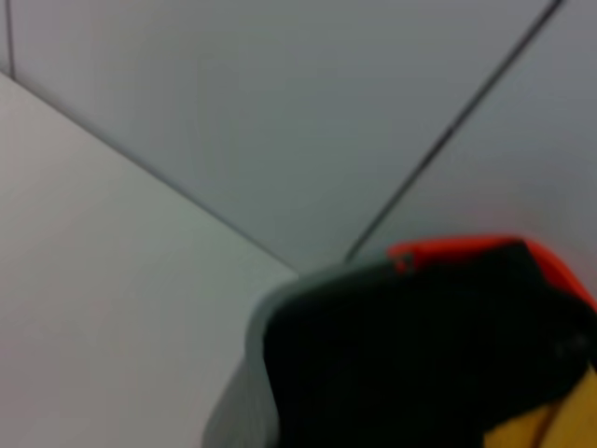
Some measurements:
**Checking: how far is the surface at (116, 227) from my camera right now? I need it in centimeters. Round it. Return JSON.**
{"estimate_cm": 54}

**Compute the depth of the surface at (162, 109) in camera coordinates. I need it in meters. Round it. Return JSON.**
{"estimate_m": 0.52}

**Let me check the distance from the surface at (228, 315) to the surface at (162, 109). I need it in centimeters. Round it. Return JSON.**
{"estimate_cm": 20}

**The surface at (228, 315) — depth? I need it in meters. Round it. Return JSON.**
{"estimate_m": 0.52}

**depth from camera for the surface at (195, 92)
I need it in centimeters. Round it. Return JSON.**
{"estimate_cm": 49}

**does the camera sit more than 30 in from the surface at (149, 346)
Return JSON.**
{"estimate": false}

